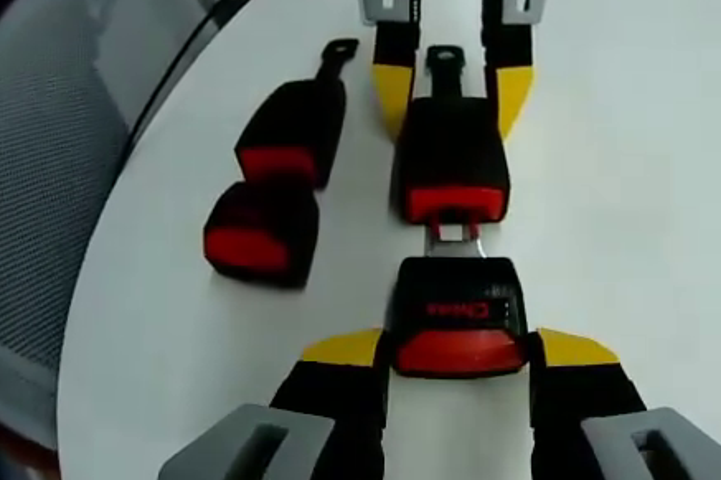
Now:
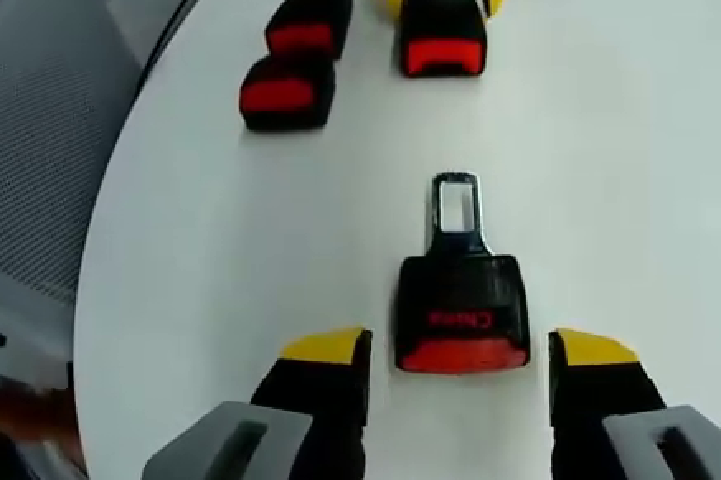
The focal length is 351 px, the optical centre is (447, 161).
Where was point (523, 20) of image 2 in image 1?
[550, 133]
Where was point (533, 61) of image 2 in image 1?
[561, 194]
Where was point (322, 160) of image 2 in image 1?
[303, 326]
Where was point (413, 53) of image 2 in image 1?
[414, 200]
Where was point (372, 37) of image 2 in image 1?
[367, 149]
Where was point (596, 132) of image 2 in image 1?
[631, 289]
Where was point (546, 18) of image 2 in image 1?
[576, 129]
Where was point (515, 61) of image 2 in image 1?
[540, 196]
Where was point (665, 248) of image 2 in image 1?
[692, 415]
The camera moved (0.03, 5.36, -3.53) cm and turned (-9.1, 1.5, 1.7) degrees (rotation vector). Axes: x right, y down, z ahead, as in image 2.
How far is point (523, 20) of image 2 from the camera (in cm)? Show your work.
Match in image 1: (550, 133)
Lens distortion: too large to triangulate
Depth by eye ~ 24.7 cm
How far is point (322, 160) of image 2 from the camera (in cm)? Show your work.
Match in image 1: (303, 326)
Lens distortion: too large to triangulate
Depth by eye ~ 17.8 cm
